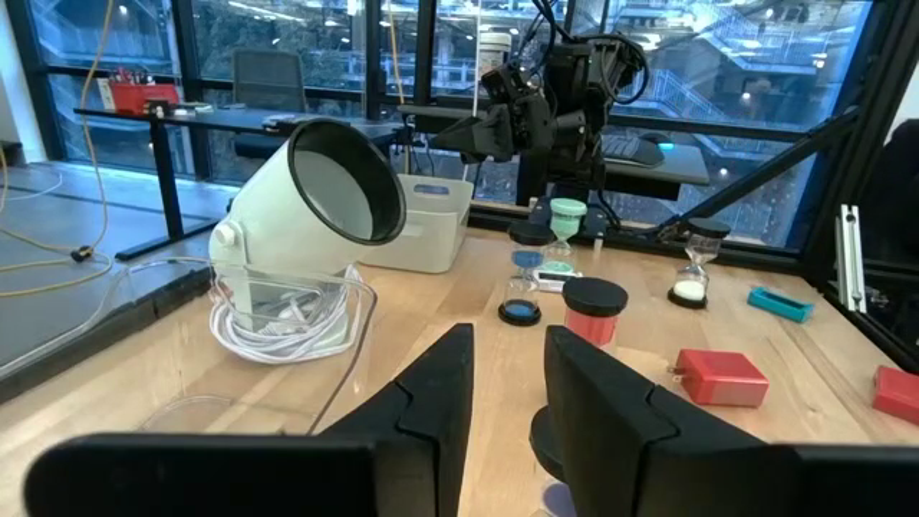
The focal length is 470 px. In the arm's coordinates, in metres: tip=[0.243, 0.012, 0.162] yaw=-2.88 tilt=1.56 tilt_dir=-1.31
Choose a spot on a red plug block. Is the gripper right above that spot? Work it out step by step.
Red plug block: at (722, 381)
Where the gripper would land: below the picture
Error right in the picture ≈ 0.214 m
Error up in the picture ≈ 0.222 m
Picture right, in the arm's axes = (cos(yaw), sin(yaw)) = (cos(-2.88), sin(-2.88)) = (-0.966, -0.259)
Picture up, in the arm's axes = (-sin(yaw), cos(yaw)) = (0.259, -0.966)
Move = error right × picture right + error up × picture up = 0.214 × (-0.966, -0.259) + 0.222 × (0.259, -0.966) = (-0.149, -0.270) m
Goal = tip + move = (0.243, 0.012) + (-0.149, -0.270) = (0.094, -0.258) m
Length of the move = √((-0.149)² + (-0.270)²) = 0.308 m
Lined up (within 0.02 m)? 0.308 ≥ 0.02, so no
